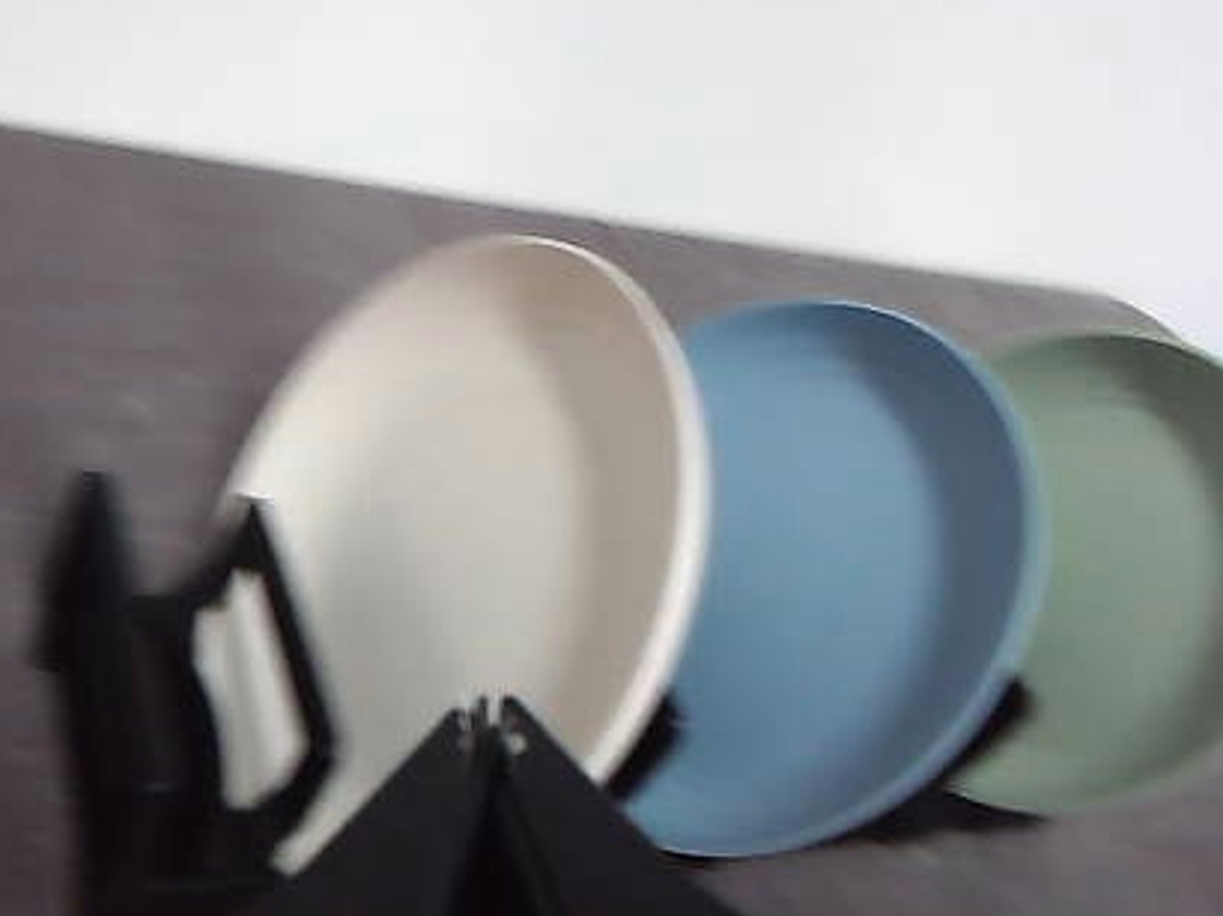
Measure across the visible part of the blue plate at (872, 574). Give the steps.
Actual span ≈ 18.3 cm
Edge pixels: (817, 839), (881, 312)
Span in the image = sqrt((881 - 817)^2 + (839 - 312)^2) = 531 px
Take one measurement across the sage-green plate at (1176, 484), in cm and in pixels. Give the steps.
Actual span ≈ 17.8 cm
Edge pixels: (1125, 794), (1166, 342)
Span in the image = sqrt((1166 - 1125)^2 + (794 - 342)^2) = 454 px
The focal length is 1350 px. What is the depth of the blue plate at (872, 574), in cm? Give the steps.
Depth = focal length * actual span / span in the image = 1350 * 18.3 / 531 = 46.5 cm
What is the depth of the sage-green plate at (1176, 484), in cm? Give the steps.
Depth = focal length * actual span / span in the image = 1350 * 17.8 / 454 = 52.9 cm
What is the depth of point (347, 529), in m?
0.47
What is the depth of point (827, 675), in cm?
45.1
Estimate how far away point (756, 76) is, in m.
0.86
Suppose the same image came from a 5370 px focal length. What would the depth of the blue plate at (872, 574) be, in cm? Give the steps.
Depth = focal length * actual span / span in the image = 5370 * 18.3 / 531 = 185.1 cm
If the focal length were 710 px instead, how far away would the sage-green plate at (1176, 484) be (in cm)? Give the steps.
Depth = focal length * actual span / span in the image = 710 * 17.8 / 454 = 27.8 cm
